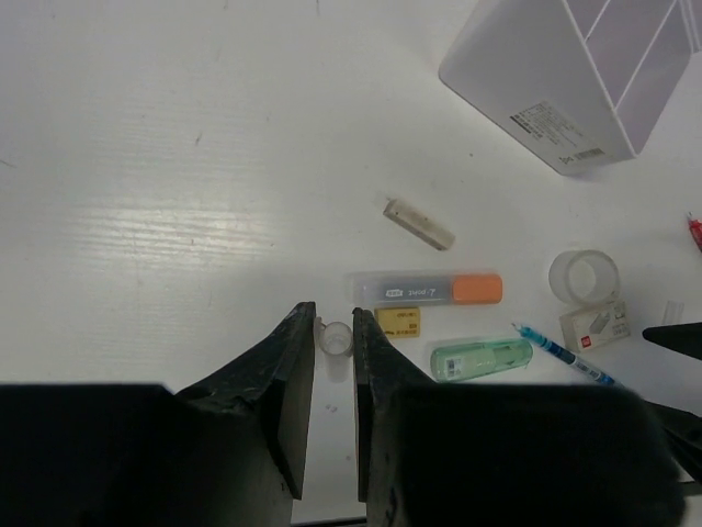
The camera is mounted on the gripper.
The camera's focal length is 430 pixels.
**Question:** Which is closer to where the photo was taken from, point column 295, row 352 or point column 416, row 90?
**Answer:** point column 295, row 352

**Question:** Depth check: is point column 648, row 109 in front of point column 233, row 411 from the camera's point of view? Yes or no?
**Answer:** no

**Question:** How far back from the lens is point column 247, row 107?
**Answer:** 30.1 centimeters

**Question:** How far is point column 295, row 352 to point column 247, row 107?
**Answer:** 24.7 centimeters

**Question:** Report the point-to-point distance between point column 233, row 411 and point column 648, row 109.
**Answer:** 36.6 centimeters

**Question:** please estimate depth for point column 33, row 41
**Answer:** 27.1 centimeters

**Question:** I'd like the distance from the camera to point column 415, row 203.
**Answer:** 33.0 centimeters

